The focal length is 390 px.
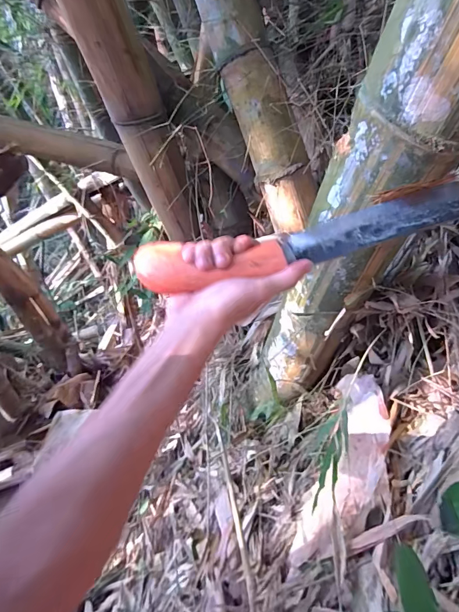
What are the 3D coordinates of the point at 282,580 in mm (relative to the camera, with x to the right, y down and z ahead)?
(112, 484, 759)

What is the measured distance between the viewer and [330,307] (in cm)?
59.2

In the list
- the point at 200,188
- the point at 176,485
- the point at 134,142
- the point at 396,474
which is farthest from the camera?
the point at 176,485

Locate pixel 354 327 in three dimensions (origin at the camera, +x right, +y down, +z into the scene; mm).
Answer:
(228, 31, 655)

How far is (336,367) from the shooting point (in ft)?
2.502

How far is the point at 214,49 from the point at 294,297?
71.1 cm

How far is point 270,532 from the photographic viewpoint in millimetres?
846

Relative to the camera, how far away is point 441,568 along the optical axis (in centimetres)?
56.8

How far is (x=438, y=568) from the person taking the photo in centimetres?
56.9

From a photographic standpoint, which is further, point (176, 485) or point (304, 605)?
point (176, 485)

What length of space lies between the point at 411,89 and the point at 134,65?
819mm

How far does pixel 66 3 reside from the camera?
2.699 ft

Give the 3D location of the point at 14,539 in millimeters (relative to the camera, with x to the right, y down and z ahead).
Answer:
(-147, 164, 338)

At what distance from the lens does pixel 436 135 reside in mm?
327

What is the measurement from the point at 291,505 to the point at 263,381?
0.259 m

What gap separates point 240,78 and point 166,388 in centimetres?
84.0

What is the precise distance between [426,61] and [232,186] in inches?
36.05

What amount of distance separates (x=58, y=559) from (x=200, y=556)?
76.9cm

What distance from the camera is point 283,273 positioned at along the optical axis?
1.218ft

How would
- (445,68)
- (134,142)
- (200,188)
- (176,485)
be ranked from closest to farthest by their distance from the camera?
(445,68)
(134,142)
(200,188)
(176,485)

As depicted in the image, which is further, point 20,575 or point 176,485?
point 176,485

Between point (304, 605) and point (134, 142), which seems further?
point (134, 142)

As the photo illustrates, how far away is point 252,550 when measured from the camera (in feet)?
2.773
